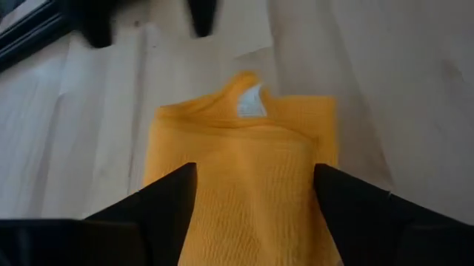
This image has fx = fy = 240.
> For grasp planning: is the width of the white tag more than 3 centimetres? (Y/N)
N
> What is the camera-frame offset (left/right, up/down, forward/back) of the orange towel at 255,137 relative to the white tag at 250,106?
Right 0.2 centimetres, down 1.8 centimetres, back 0.9 centimetres
